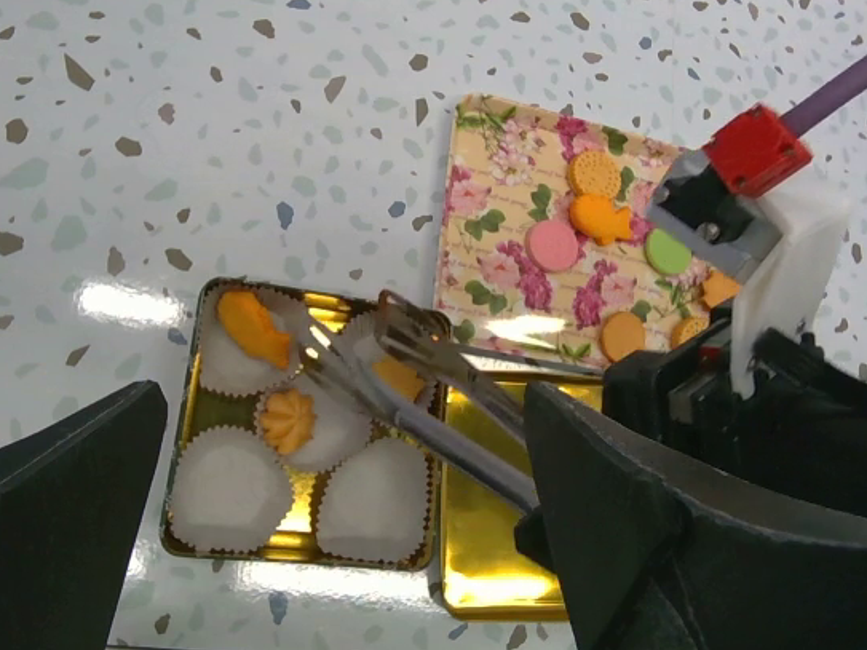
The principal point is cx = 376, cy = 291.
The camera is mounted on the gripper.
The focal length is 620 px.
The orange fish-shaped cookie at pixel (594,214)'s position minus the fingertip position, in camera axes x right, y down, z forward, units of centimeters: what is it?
(18.8, -8.7, 36.2)

